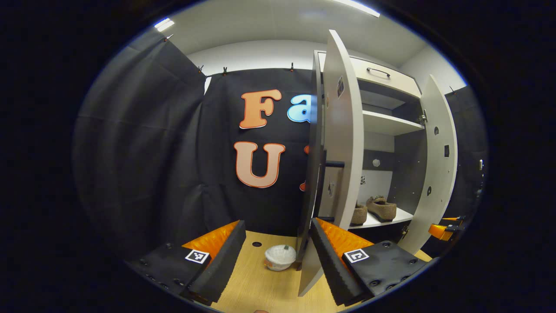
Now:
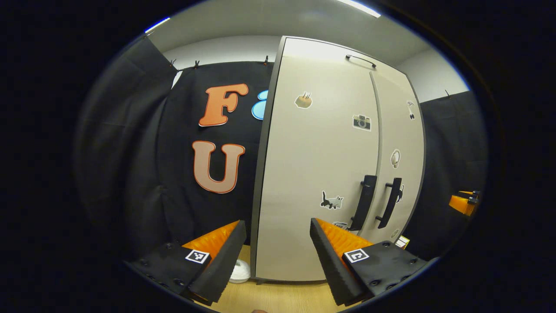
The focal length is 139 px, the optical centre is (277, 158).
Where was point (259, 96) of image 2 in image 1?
[292, 101]
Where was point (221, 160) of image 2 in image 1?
[263, 158]
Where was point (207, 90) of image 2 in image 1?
[243, 96]
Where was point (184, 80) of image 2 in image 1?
[216, 85]
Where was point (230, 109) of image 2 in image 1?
[267, 113]
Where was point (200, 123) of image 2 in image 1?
[241, 126]
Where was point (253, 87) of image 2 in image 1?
[285, 92]
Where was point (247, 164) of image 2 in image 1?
[287, 160]
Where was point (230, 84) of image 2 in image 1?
[263, 90]
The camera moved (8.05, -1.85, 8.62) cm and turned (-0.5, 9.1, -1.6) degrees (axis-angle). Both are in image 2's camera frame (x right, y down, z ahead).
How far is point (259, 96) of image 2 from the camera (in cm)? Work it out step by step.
In image 1: (292, 101)
Lens distortion: too large to triangulate
Depth by eye: about 69.6 cm
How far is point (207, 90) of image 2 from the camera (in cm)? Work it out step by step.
In image 1: (243, 96)
Lens distortion: too large to triangulate
Depth by eye: about 65.8 cm
